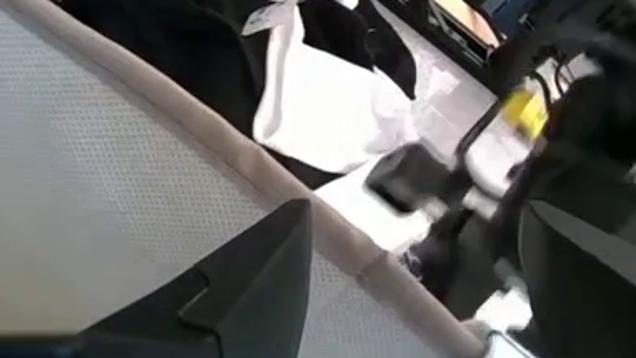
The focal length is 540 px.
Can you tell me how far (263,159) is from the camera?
0.408 feet

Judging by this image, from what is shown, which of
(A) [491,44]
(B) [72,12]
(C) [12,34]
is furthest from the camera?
(A) [491,44]

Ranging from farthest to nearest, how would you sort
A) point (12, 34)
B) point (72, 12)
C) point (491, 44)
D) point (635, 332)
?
point (491, 44)
point (72, 12)
point (12, 34)
point (635, 332)

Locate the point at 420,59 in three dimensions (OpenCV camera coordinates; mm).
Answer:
(121, -141, 619)

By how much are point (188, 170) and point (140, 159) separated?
0.013 meters

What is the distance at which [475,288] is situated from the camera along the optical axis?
233 mm

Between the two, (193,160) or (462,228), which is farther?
(462,228)

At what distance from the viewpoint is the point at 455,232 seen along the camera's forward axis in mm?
243

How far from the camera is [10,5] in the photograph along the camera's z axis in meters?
0.122

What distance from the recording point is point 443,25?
2.160 feet

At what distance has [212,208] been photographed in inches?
5.18

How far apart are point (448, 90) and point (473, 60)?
83mm

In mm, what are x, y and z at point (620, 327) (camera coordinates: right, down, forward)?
(41, 20, 71)

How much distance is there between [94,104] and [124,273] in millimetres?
52

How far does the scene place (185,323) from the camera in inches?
2.44

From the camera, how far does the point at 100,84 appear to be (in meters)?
0.125

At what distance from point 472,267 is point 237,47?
0.556 feet

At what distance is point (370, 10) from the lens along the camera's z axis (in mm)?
590

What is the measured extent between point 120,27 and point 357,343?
261 millimetres

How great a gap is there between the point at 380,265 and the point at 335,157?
258mm

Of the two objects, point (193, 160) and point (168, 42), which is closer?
point (193, 160)

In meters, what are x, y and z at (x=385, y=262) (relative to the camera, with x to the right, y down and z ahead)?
(0.016, 0.019, 0.128)

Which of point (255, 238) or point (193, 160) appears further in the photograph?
point (193, 160)
